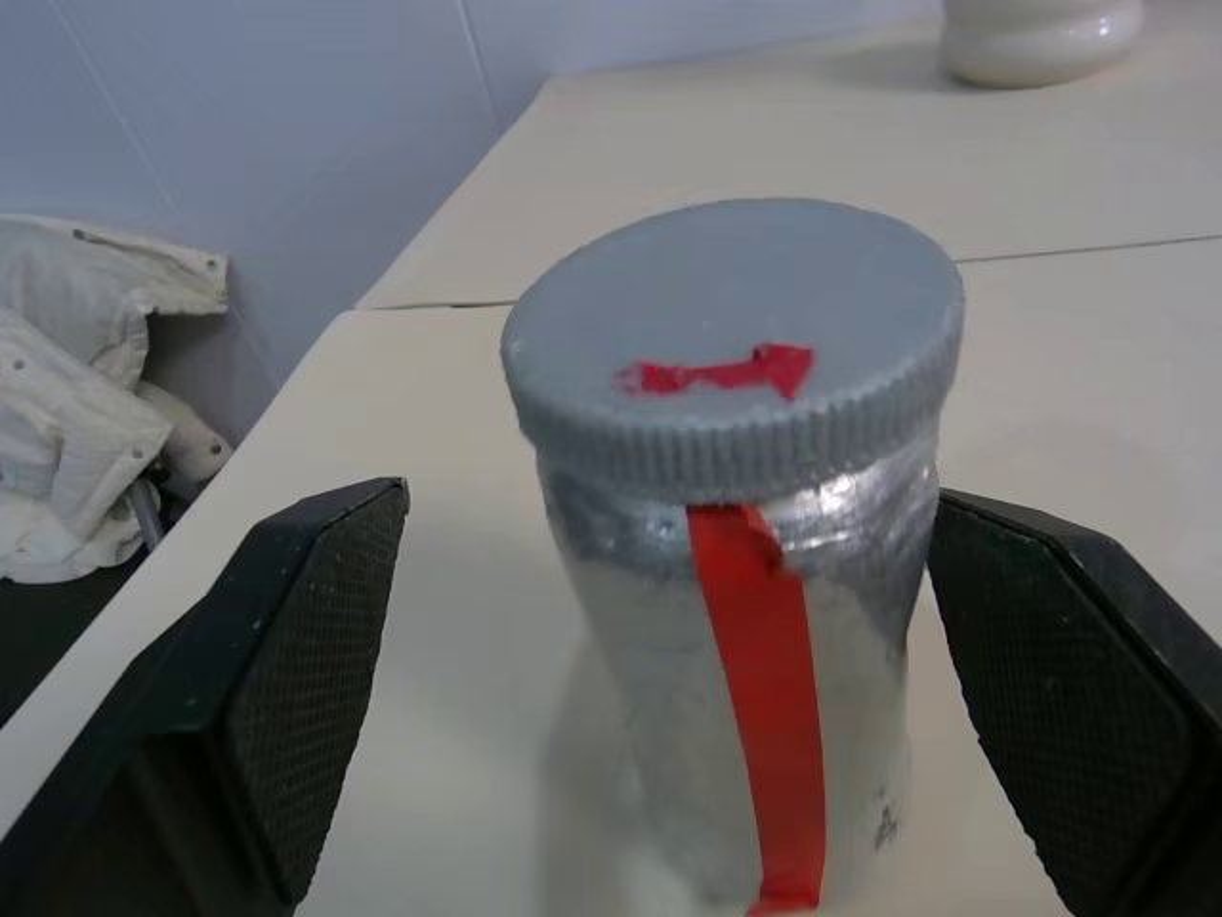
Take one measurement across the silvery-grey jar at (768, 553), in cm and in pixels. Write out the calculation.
Real size ≈ 4.1 cm
Opposite edges: (551, 529), (921, 571)
Apparent size = √((921 − 551)² + (571 − 529)²) = 372 px
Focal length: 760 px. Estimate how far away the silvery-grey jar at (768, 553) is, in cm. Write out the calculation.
Depth = focal length × real size ÷ apparent size = 760 × 4.1 ÷ 372 = 8.4 cm
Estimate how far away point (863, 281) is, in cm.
7.6
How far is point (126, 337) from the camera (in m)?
0.876
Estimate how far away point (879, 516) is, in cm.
7.3
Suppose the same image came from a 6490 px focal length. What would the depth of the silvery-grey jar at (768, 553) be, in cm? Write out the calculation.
Depth = focal length × real size ÷ apparent size = 6490 × 4.1 ÷ 372 = 71.5 cm
